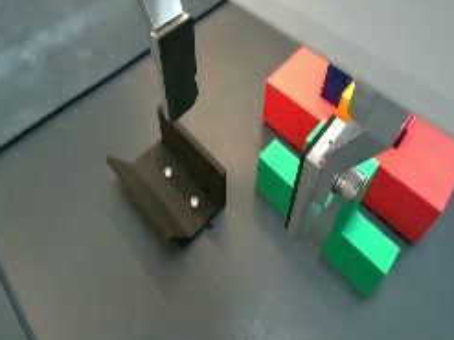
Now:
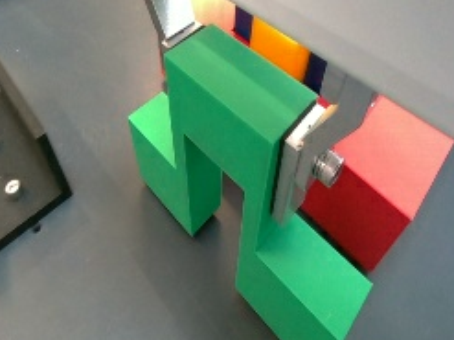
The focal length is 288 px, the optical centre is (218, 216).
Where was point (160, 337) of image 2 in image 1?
[297, 283]
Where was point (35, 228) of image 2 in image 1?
[208, 226]
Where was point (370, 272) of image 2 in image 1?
[414, 244]
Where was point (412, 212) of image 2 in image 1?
[441, 207]
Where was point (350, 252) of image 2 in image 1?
[401, 232]
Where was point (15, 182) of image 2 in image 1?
[195, 198]
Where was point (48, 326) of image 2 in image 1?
[233, 280]
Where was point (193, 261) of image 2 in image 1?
[307, 241]
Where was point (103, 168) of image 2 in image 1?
[240, 187]
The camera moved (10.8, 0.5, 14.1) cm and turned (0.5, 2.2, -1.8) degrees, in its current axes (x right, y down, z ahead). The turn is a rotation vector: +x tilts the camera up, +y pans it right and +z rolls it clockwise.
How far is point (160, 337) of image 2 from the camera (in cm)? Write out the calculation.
Match in image 1: (297, 283)
Lens distortion: small, but non-square pixels can throw off triangulation
Depth ≈ 17.7 cm
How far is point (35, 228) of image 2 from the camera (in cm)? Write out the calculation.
Match in image 1: (208, 226)
Lens distortion: small
Without the rotation = (208, 226) rotated by (-0.5, -2.2, 1.8) degrees = (197, 228)
Disparity in x = 197 - 35 = 162 px
Pixels from centre = 197 - 218 = -21 px
Depth = (focal length × move right - pixels from centre × move ahead) / disparity = (288 × 10.8 - (-21) × 14.1) / 162 = (3110.4 - (-296.1)) / 162 = 3406.5 / 162 = 21.0 cm
